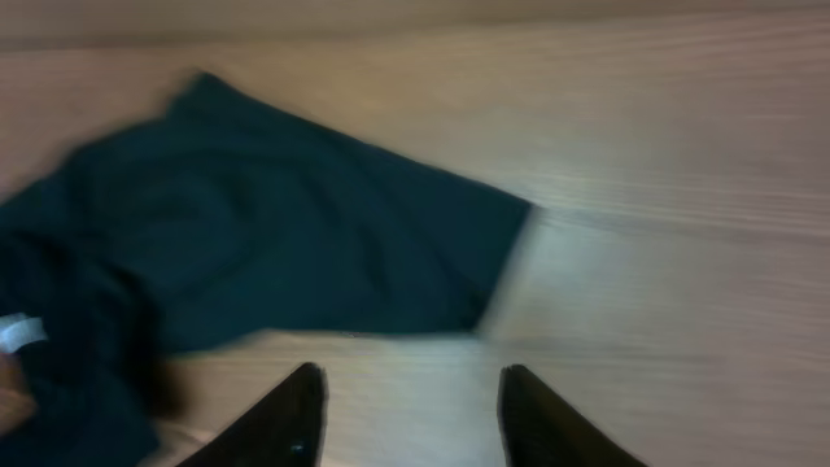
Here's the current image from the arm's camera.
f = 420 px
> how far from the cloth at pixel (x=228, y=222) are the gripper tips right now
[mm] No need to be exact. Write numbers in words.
Three hundred forty-one millimetres.
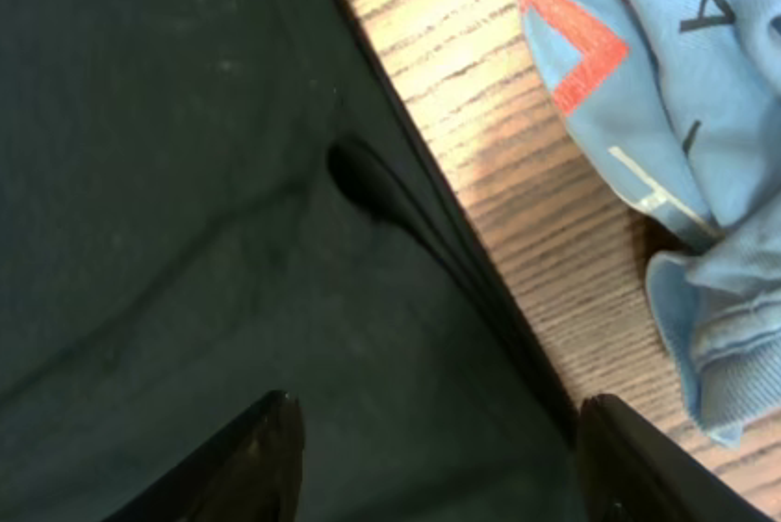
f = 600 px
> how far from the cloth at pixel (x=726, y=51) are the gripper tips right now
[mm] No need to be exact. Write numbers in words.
Ninety-one millimetres.
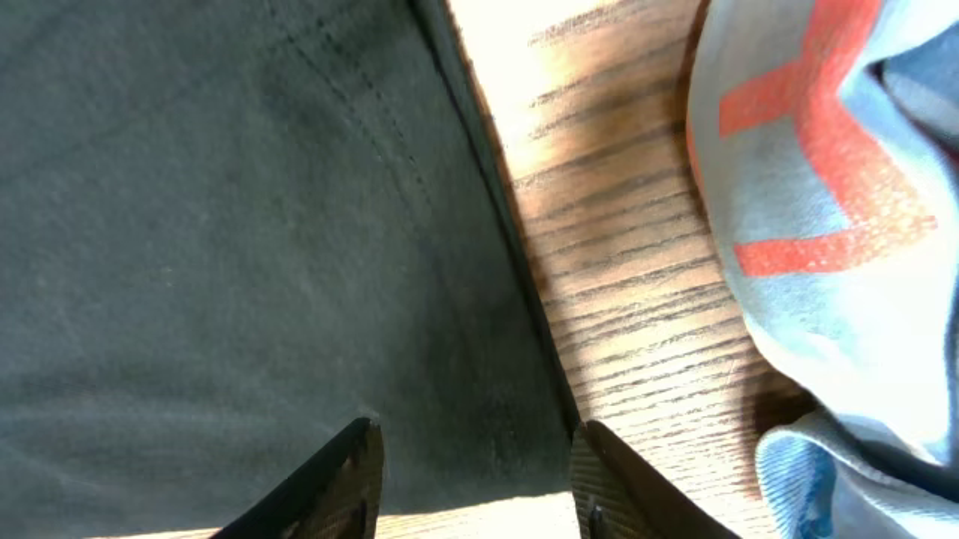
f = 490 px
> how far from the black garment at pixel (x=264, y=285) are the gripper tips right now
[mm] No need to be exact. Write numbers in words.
Seventy-eight millimetres.
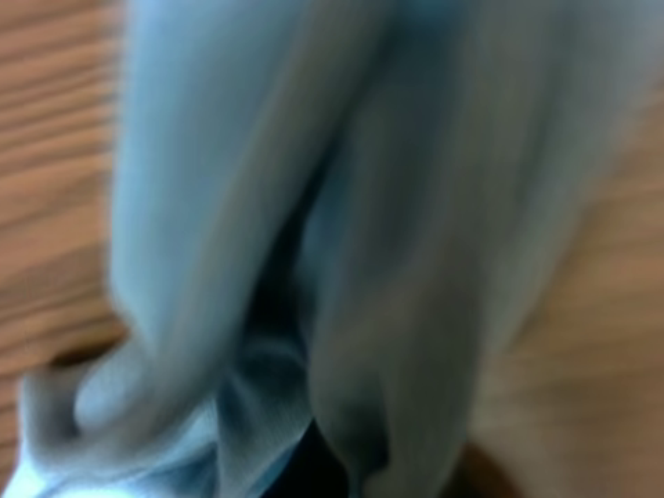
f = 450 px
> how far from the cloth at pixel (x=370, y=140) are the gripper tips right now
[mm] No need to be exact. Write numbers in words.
Fifty-six millimetres.
